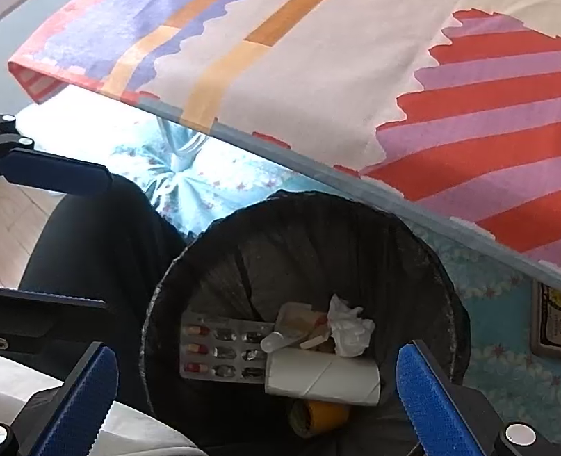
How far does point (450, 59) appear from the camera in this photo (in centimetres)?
24.1

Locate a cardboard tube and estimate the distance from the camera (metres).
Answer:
[322, 379], 0.344 metres

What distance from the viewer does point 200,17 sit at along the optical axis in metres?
0.31

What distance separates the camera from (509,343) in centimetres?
38.8

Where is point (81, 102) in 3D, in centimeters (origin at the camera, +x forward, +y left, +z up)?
(74.9, 38.7, 24.9)

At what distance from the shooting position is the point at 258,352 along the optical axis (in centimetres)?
38.2

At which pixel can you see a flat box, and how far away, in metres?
[558,327], 0.378 metres

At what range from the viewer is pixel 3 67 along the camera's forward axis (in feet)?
3.96

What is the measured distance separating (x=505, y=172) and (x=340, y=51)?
13.2 centimetres

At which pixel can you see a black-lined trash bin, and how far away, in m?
(433, 275), 0.280 m

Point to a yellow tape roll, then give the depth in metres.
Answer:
(318, 418), 0.347 metres

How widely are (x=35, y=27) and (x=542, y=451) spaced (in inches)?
66.39

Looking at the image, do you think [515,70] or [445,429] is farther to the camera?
[515,70]

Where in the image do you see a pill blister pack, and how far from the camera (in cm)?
(217, 345), 36.6 cm

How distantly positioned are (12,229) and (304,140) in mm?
1344

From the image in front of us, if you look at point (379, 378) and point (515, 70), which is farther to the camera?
point (379, 378)

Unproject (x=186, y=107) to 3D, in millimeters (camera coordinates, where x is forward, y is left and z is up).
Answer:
(267, 61, 79)

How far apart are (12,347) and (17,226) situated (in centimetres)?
137.6

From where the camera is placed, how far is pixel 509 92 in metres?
0.22

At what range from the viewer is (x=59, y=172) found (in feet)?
0.59

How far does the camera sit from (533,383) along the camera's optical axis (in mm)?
362

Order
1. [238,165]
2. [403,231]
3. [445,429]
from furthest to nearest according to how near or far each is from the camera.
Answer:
1. [238,165]
2. [403,231]
3. [445,429]
